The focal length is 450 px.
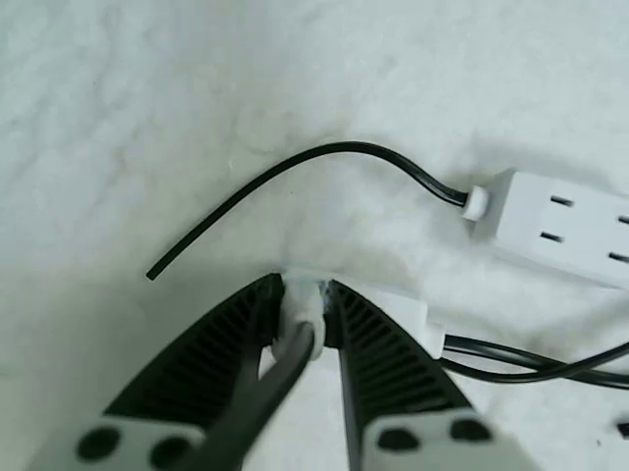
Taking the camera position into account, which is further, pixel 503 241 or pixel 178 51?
pixel 178 51

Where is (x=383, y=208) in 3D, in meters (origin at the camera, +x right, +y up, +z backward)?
(0.027, 0.008, -0.164)

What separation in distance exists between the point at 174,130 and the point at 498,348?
0.142 meters

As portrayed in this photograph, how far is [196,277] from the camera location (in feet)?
0.546

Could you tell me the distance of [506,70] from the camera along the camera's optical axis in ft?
0.538

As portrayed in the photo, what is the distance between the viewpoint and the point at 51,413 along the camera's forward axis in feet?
0.540

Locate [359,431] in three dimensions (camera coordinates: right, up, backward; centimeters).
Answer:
(0.9, -3.6, -8.0)

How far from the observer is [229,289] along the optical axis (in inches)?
6.51

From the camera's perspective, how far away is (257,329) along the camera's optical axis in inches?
4.44

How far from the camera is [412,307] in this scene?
0.152 meters

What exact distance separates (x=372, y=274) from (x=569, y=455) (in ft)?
0.305

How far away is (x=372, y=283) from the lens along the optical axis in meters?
0.160

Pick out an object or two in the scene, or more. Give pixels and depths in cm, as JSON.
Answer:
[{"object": "small white two-prong plug", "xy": [297, 310], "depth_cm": 12.2}, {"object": "white outlet block", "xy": [555, 228], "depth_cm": 13.8}]

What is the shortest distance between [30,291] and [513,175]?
0.176m

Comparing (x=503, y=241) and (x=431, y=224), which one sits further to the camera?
(x=431, y=224)

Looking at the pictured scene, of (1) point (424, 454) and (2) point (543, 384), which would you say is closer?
(1) point (424, 454)

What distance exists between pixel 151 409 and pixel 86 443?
0.012 m

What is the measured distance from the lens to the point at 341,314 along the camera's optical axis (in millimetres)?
118
